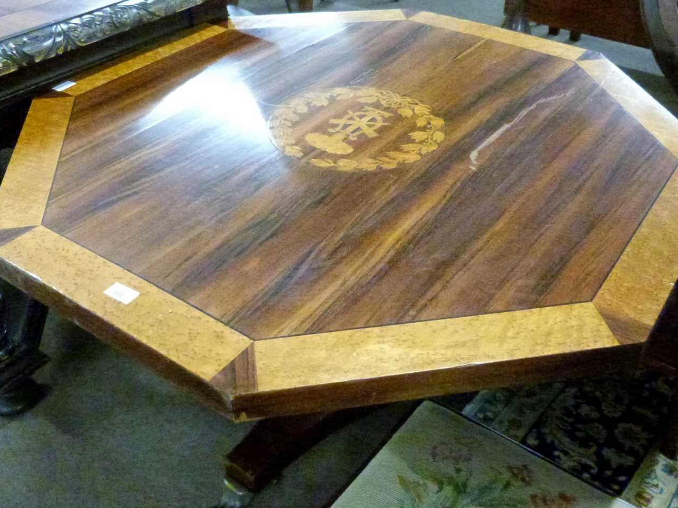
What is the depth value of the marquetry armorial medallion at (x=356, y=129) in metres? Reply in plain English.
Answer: It's roughly 1.29 metres from the lens.
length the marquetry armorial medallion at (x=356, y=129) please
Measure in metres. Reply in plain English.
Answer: I'd guess 0.25 metres.
